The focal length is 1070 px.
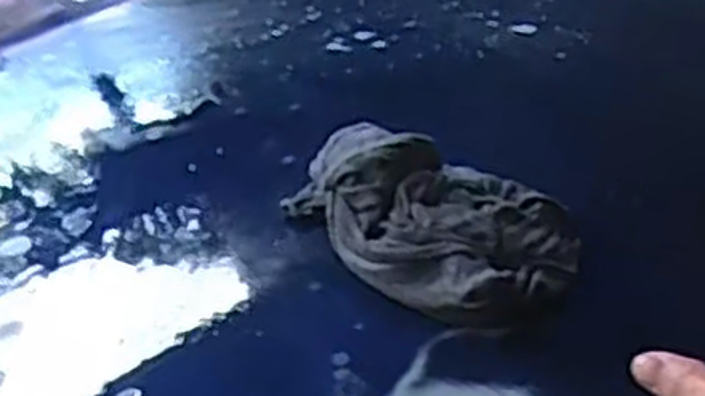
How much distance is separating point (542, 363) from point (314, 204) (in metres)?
0.204

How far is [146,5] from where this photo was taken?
1.069m

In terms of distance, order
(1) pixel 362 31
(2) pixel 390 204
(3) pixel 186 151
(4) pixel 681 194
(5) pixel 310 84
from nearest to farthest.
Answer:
(2) pixel 390 204 < (4) pixel 681 194 < (3) pixel 186 151 < (5) pixel 310 84 < (1) pixel 362 31

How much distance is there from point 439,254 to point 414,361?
0.231ft

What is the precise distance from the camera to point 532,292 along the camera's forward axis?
1.948 ft

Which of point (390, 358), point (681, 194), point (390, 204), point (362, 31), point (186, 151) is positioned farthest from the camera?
point (362, 31)

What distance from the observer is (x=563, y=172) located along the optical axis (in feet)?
2.434

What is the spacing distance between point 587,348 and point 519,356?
1.44 inches

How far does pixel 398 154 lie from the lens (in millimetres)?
658

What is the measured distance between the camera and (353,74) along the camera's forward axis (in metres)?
0.885

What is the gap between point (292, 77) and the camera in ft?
2.889

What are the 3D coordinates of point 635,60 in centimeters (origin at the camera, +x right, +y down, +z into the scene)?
(24.3, -11.8, 90.1)

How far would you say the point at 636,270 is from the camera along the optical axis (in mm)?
616

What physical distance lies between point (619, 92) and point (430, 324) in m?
0.346

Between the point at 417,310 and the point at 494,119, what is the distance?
25.9 cm

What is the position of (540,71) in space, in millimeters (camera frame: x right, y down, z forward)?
(158, -106, 887)

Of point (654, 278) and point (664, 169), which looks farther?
point (664, 169)

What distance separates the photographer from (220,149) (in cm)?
78.4

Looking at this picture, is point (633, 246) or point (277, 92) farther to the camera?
point (277, 92)

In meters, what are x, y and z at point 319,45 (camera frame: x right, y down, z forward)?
(-0.028, -0.135, 0.955)

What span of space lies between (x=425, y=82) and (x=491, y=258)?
0.299 metres

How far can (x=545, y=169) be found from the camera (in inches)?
29.43

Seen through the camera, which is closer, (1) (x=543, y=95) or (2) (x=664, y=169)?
(2) (x=664, y=169)
